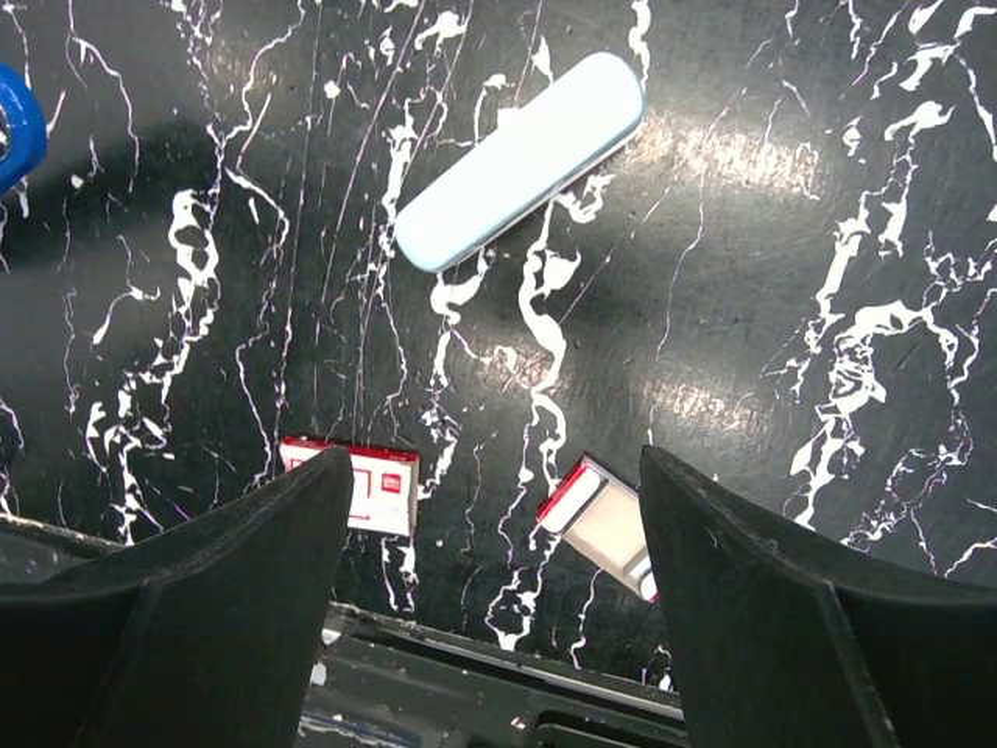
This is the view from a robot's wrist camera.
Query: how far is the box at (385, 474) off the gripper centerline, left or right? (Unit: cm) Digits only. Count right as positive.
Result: -5.3
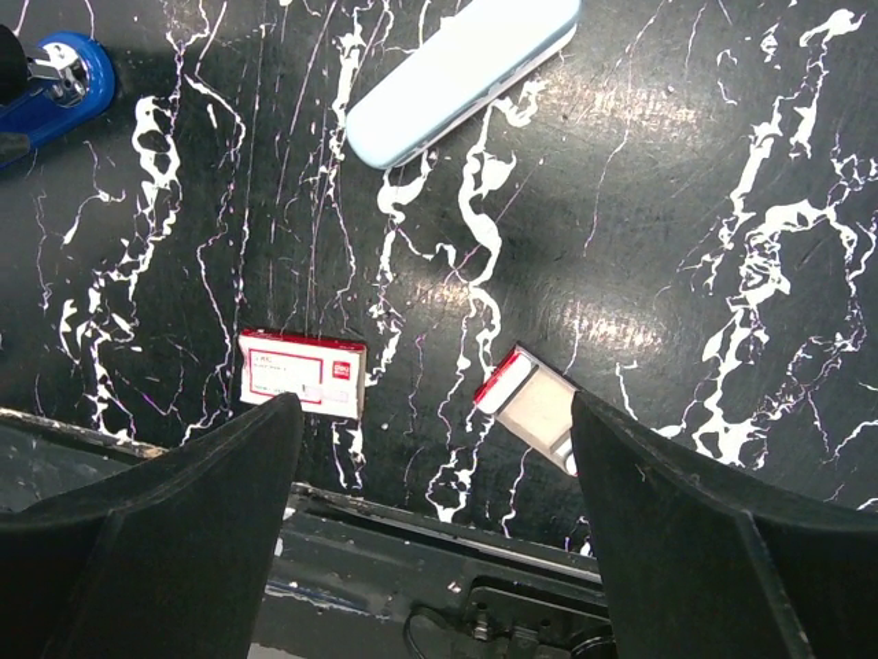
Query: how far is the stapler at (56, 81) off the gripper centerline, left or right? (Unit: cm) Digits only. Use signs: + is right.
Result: -17.9
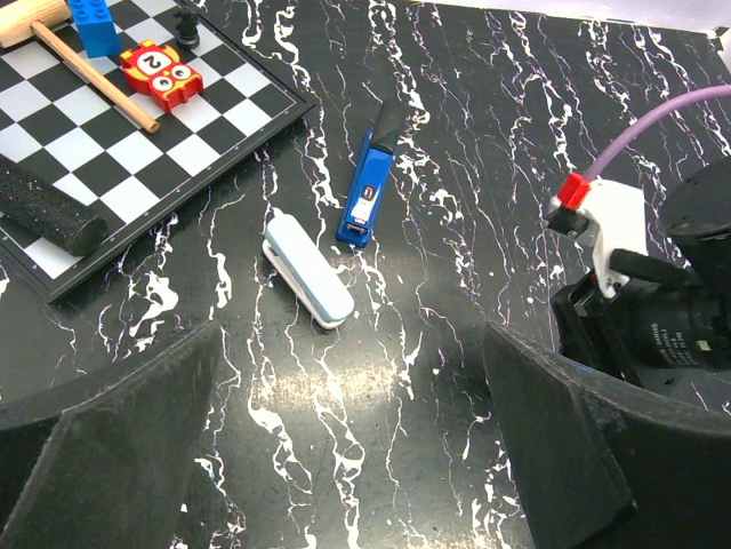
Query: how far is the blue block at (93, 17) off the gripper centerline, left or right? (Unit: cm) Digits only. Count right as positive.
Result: -24.6
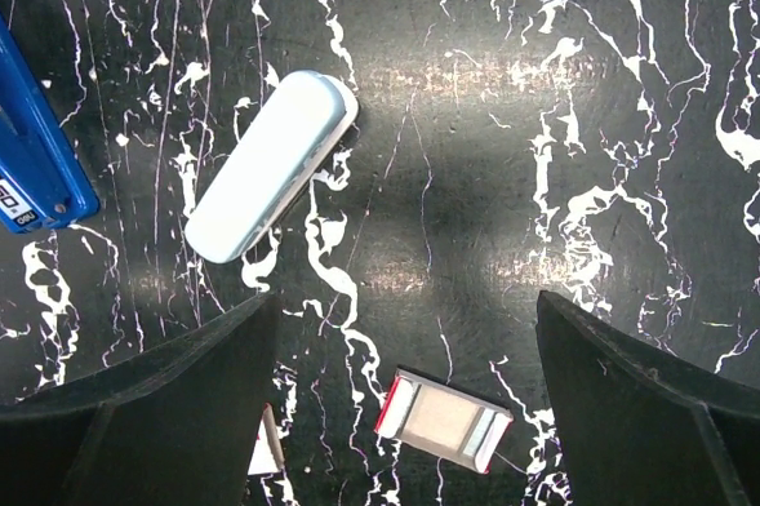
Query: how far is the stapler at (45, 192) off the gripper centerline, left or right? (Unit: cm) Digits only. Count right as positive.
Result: -18.5
